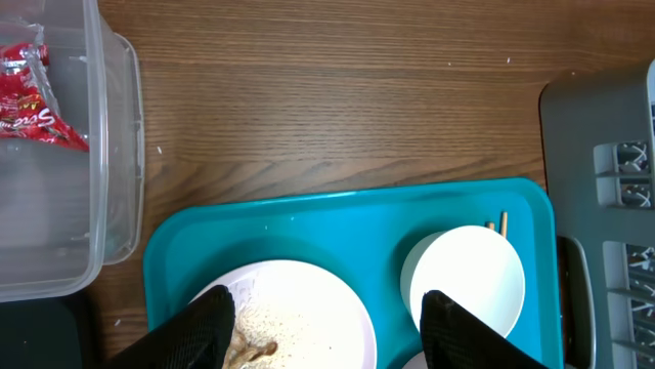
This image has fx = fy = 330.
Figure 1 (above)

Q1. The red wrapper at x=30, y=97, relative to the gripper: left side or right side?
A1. left

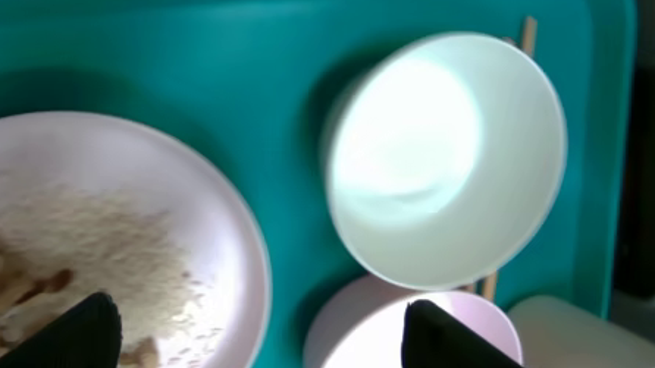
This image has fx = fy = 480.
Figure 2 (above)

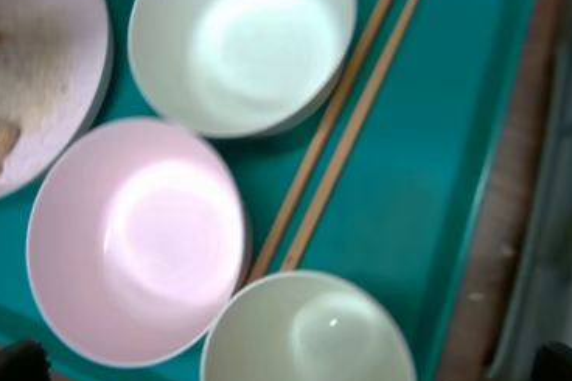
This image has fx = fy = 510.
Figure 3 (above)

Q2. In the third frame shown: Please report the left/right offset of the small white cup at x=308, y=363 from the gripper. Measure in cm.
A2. 1.0 to the right

